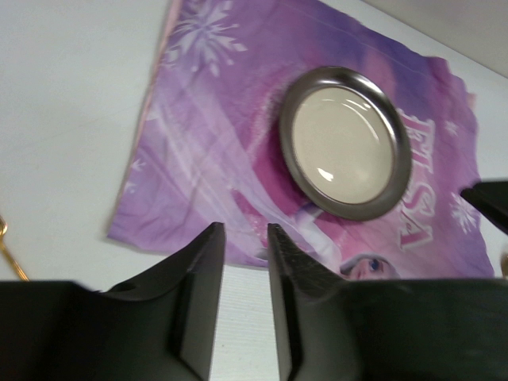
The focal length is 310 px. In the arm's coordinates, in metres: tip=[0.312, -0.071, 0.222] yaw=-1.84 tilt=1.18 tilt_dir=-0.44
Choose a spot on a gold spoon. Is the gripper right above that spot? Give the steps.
Gold spoon: pixel (17, 267)
Going straight down, the gripper lands at: (179, 255)
Error right in the picture ~ -0.144 m
Error up in the picture ~ -0.015 m
Picture right, in the arm's axes = (cos(yaw), sin(yaw)) = (cos(-1.84), sin(-1.84)) = (-0.266, -0.964)
Picture up, in the arm's axes = (-sin(yaw), cos(yaw)) = (0.964, -0.266)
Move = error right * picture right + error up * picture up = -0.144 * (-0.266, -0.964) + (-0.015) * (0.964, -0.266) = (0.024, 0.143) m
New position = tip + move = (0.312, -0.071) + (0.024, 0.143) = (0.336, 0.072) m
Length of the move = sqrt(0.024**2 + 0.143**2) = 0.145 m
Lined up (within 0.02 m)? 0.145 >= 0.02, so no
